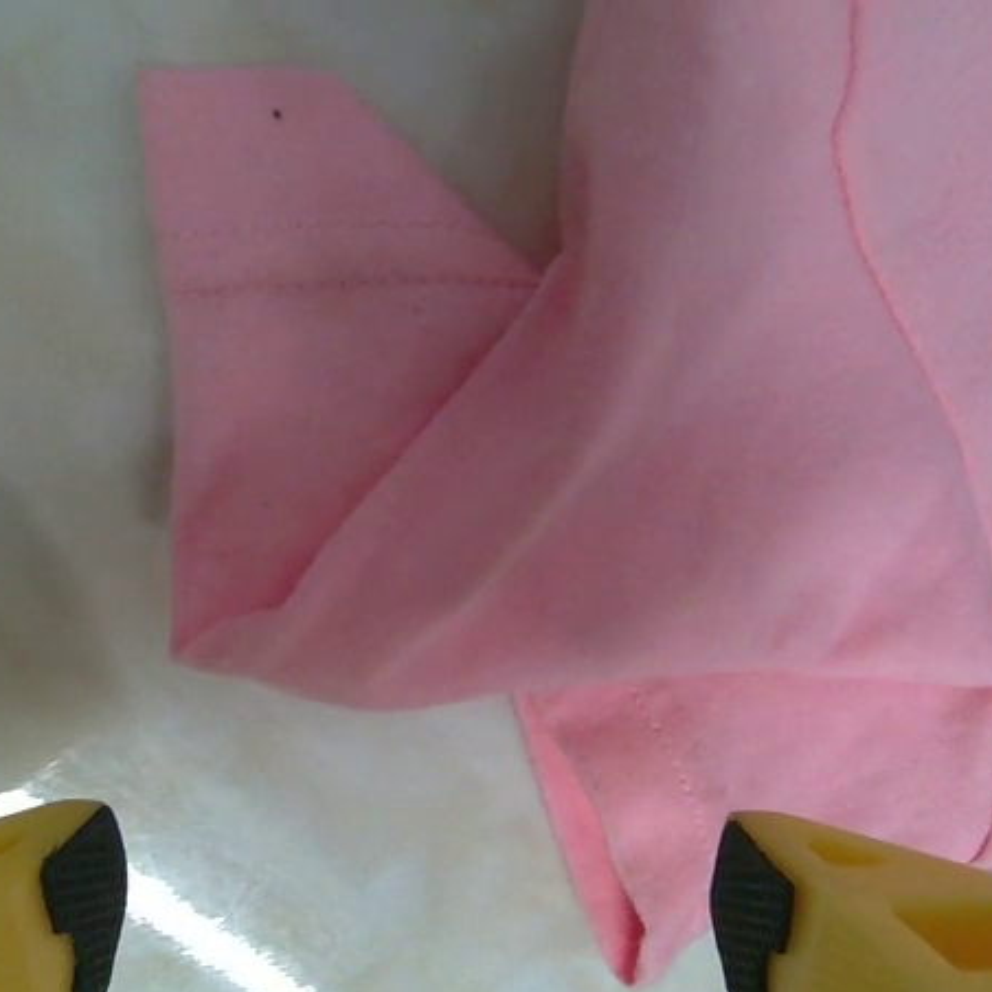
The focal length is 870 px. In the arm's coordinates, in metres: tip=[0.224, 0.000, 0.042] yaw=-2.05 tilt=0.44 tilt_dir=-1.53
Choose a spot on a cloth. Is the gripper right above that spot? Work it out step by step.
Cloth: pixel (749, 483)
Where the gripper would land: (330, 722)
Gap right in the picture: about 0.066 m
Gap up in the picture: about 0.031 m
Picture right, in the arm's axes = (cos(yaw), sin(yaw)) = (cos(-2.05), sin(-2.05)) = (-0.461, -0.887)
Picture up, in the arm's axes = (-sin(yaw), cos(yaw)) = (0.887, -0.461)
Move = gap right * picture right + gap up * picture up = 0.066 * (-0.461, -0.887) + 0.031 * (0.887, -0.461) = (-0.003, -0.073) m
Target = tip + move = (0.224, 0.000) + (-0.003, -0.073) = (0.221, -0.073) m
Length of the move = sqrt((-0.003)^2 + (-0.073)^2) = 0.073 m
Lined up (within 0.02 m)? 0.073 >= 0.02, so no
